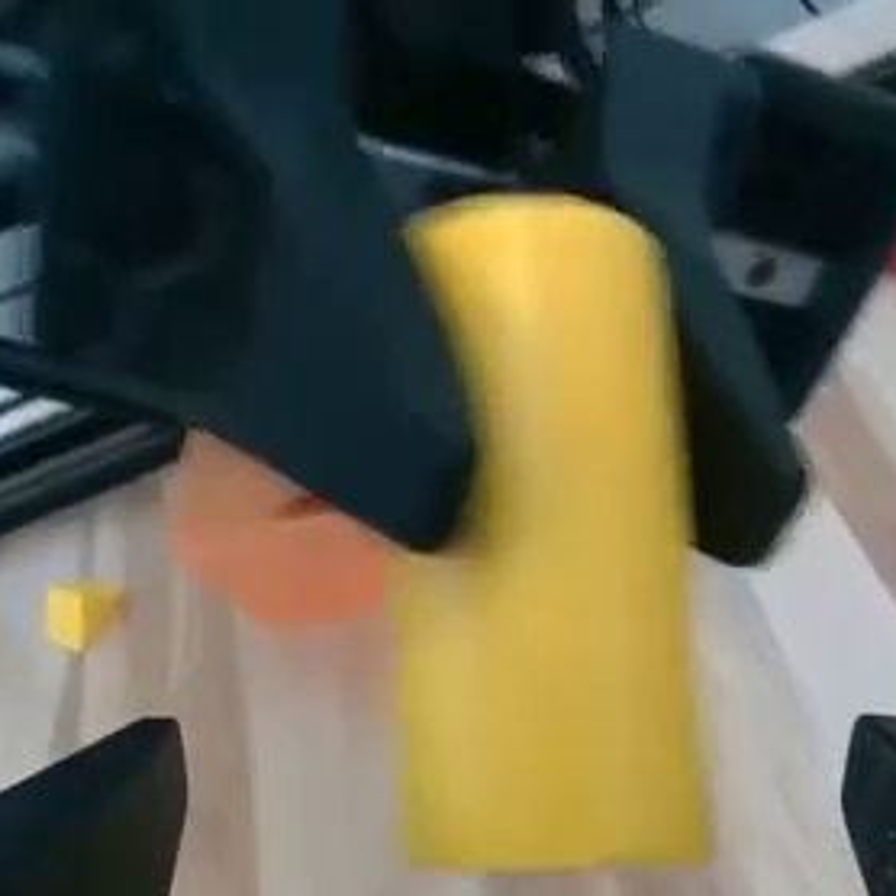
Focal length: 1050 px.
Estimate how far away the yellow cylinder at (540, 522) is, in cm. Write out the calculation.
Physical size ≈ 5.9 cm
Opposite edges: (524, 199), (558, 868)
Apparent size = sqrt((558 - 524)^2 + (868 - 199)^2) = 670 px
Depth = focal length * physical size / apparent size = 1050 * 5.9 / 670 = 9.2 cm
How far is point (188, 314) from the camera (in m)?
0.125
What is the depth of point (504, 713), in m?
0.086
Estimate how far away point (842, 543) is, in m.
0.411
